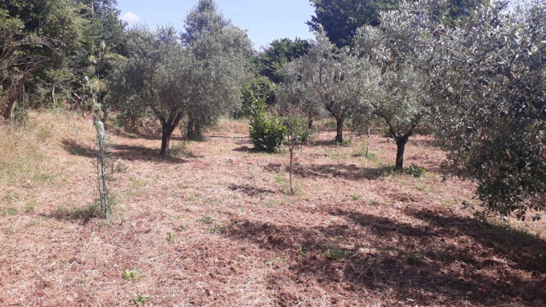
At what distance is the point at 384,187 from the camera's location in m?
10.4

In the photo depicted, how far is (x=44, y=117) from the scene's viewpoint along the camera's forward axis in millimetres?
14422

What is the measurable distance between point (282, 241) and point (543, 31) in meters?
4.40

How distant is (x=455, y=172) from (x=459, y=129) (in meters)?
0.83

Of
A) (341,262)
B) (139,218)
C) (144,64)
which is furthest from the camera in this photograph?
(144,64)

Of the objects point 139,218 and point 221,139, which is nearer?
point 139,218

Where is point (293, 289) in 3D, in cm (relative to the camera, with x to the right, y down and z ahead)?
(25, 163, 429)

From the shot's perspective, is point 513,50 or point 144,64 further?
point 144,64

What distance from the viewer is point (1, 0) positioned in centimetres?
1120

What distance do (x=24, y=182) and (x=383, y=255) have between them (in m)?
7.76

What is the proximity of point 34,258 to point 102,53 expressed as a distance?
743 inches

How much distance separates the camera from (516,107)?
410 centimetres

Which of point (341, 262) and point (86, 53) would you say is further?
point (86, 53)

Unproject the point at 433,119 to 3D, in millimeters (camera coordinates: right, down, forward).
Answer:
(2859, -612, 6367)

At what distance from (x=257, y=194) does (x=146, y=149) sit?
8.38 metres

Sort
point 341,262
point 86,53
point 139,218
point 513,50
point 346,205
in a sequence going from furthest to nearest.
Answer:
1. point 86,53
2. point 346,205
3. point 139,218
4. point 341,262
5. point 513,50

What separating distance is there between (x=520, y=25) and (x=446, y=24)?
5.98ft

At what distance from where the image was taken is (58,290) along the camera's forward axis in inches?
157

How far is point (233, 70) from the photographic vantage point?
17906 mm

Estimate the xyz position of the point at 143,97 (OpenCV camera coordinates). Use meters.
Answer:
(-4.84, -2.10, 13.36)

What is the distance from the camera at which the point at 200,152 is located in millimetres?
15695

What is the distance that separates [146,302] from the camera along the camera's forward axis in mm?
3943

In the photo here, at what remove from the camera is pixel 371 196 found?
31.0 ft
